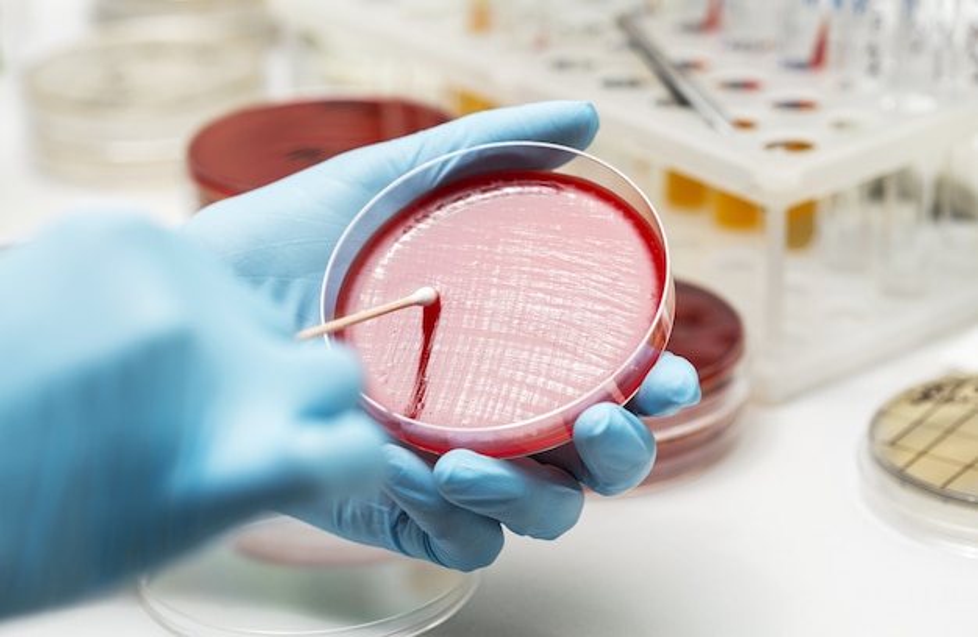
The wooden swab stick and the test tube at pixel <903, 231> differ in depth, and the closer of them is the wooden swab stick.
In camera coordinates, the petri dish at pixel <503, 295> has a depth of 0.580 m.
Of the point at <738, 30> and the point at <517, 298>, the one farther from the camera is the point at <738, 30>.
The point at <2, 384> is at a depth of 0.458 m.
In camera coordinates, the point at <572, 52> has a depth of 0.805 m.
